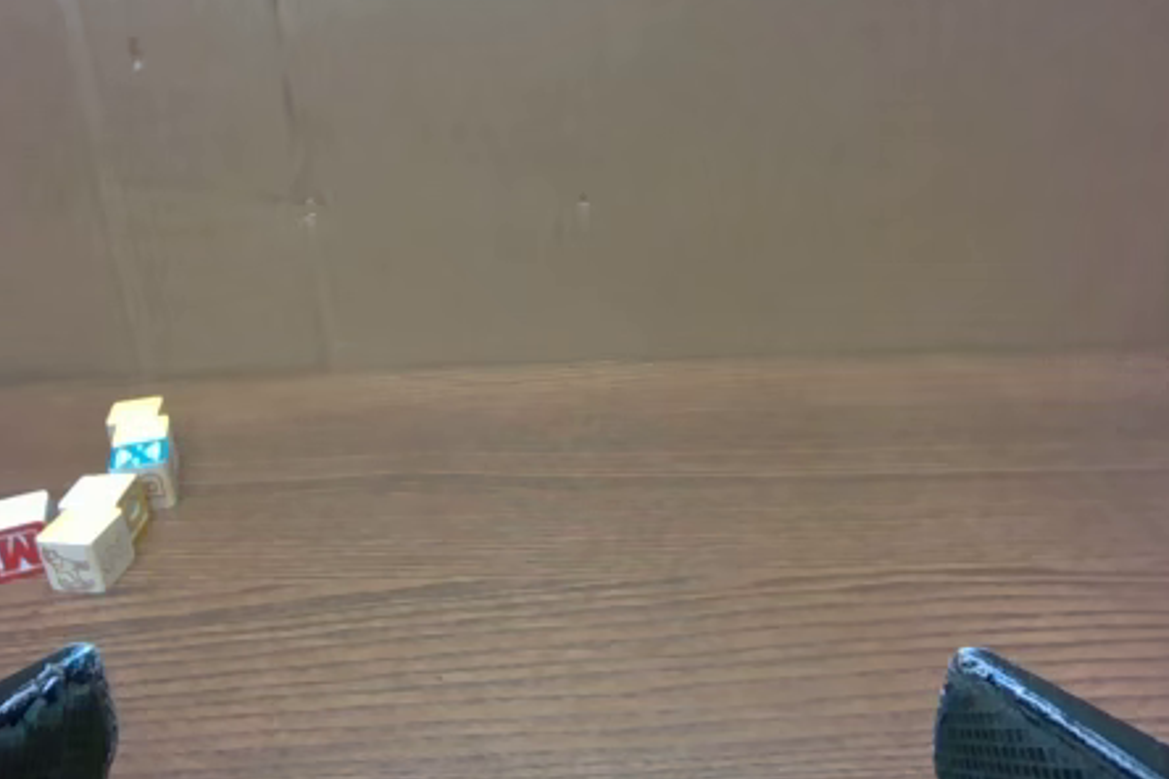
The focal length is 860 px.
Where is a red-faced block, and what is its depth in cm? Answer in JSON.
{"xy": [14, 517], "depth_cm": 42.4}
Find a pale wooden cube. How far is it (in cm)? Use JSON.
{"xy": [85, 540], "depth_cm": 40.4}
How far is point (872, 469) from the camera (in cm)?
47.8
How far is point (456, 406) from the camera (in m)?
0.581
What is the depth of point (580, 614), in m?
0.384
